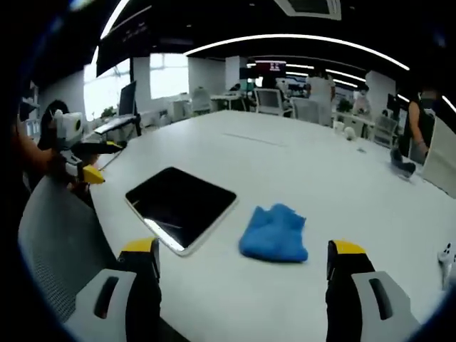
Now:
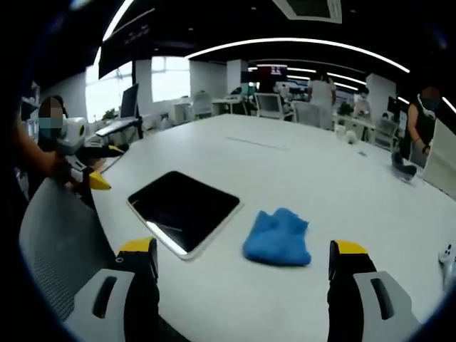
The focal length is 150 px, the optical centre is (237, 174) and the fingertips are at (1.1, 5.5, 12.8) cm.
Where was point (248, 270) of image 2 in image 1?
[244, 266]
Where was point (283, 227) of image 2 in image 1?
[280, 222]
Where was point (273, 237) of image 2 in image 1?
[270, 233]
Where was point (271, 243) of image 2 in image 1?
[267, 239]
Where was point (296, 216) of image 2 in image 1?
[292, 212]
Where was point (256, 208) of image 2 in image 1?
[253, 204]
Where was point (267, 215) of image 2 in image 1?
[263, 211]
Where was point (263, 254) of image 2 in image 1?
[260, 250]
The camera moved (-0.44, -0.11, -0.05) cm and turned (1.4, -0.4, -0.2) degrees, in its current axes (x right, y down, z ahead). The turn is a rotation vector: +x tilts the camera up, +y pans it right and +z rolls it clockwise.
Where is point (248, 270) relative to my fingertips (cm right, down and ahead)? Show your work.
Same point in image 1: (244, 266)
Lens distortion: too large to triangulate
Depth by eye ≈ 17.2 cm
Right of the camera ≈ 1.4 cm
Down from the camera ≈ 12.9 cm
Offset = (right, down, depth) − fingertips = (1.4, 12.9, 17.2) − (1.1, 5.5, 12.8) = (0.3, 7.4, 4.4) cm
If I closed now, would that point be between the fingertips? no
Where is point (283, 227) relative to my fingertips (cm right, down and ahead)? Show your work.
Same point in image 1: (280, 222)
Lens distortion: small
Corrected for the turn = (280, 222) rotated by (-1.4, 0.4, 0.2) degrees = (281, 226)
Shift in x = 281 − 283 = -2 px, too small to triangulate
Depth by eye ≈ 21.3 cm
Right of the camera ≈ 7.1 cm
Down from the camera ≈ 8.1 cm
Offset = (right, down, depth) − fingertips = (7.1, 8.1, 21.3) − (1.1, 5.5, 12.8) = (6.0, 2.6, 8.5) cm
If I closed now, would that point be between the fingertips? no
